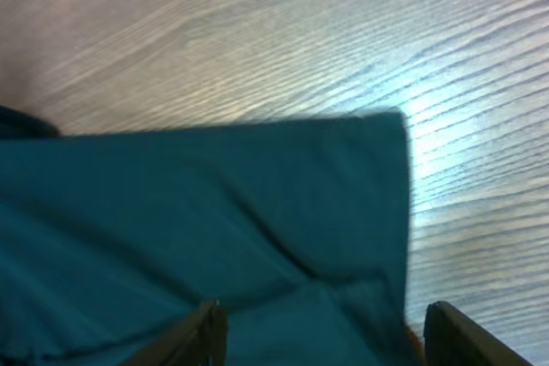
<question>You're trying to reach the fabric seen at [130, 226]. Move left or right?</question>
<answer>Left</answer>
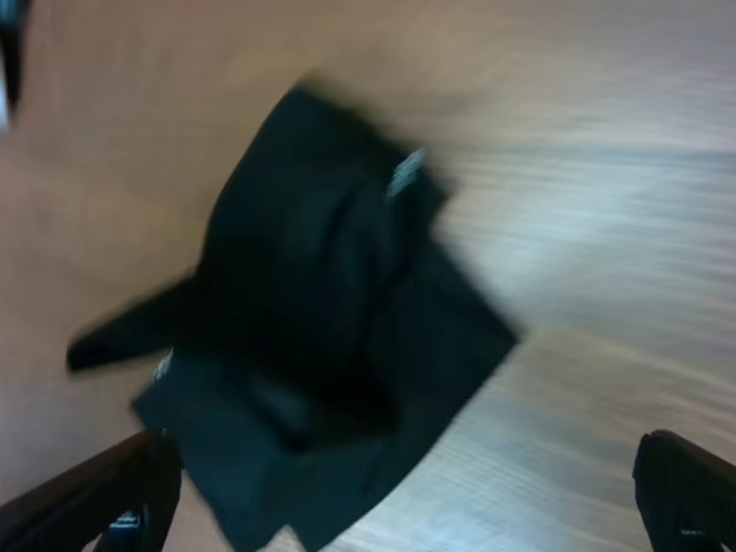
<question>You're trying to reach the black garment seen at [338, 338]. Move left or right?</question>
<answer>Left</answer>
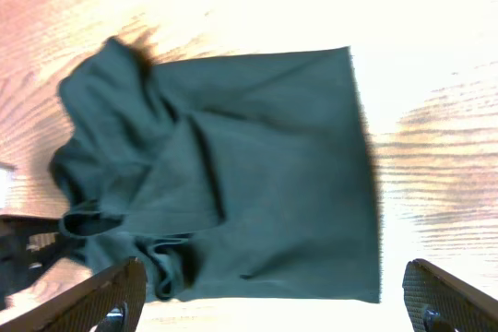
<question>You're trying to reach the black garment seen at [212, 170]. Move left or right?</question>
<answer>Left</answer>
